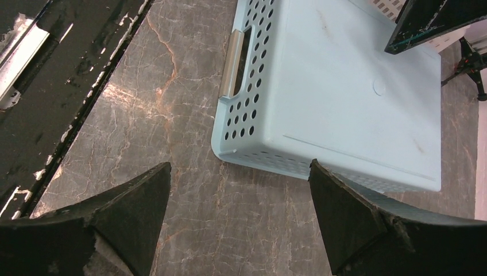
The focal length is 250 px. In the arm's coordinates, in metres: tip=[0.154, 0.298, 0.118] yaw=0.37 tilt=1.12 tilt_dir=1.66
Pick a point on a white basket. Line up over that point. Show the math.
White basket: at (335, 103)
Where the gripper would land: (186, 171)
Offset right in the picture ≈ 0.115 m
Offset up in the picture ≈ 0.062 m
Picture right, in the arm's axes = (cos(yaw), sin(yaw)) = (cos(0.37), sin(0.37)) = (0.932, 0.362)
Picture up, in the arm's axes = (-sin(yaw), cos(yaw)) = (-0.362, 0.932)
Move = offset right * picture right + offset up * picture up = 0.115 * (0.932, 0.362) + 0.062 * (-0.362, 0.932) = (0.085, 0.099) m
New position = tip + move = (0.154, 0.298) + (0.085, 0.099) = (0.239, 0.397) m
Distance to move = sqrt(0.085^2 + 0.099^2) = 0.130 m
Lined up already (within 0.02 m)? 0.130 >= 0.02, so no
